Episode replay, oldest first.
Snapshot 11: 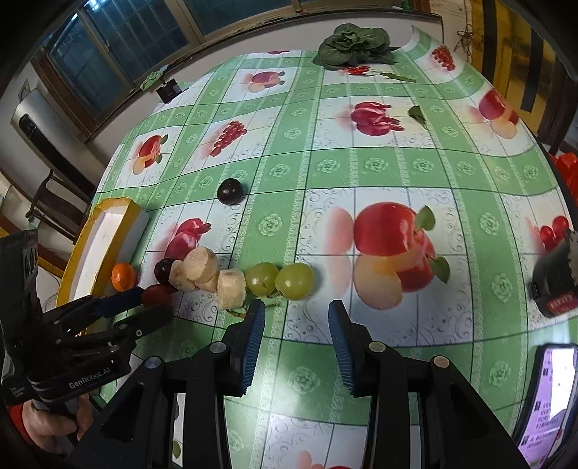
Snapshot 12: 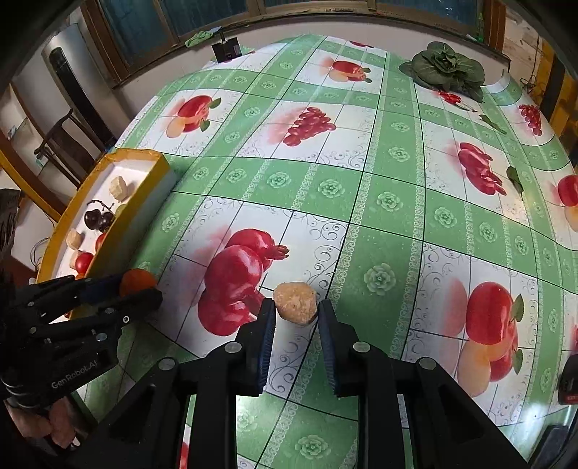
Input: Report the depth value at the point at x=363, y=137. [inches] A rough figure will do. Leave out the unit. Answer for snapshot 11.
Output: 9
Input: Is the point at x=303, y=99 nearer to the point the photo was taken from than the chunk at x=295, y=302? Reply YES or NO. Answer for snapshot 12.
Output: NO
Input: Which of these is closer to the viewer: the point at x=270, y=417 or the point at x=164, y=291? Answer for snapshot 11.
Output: point at x=270, y=417
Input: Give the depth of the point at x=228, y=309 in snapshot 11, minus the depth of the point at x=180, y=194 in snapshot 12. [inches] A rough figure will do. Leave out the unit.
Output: -2
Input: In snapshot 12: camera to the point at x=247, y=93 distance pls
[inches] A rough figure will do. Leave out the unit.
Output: 11
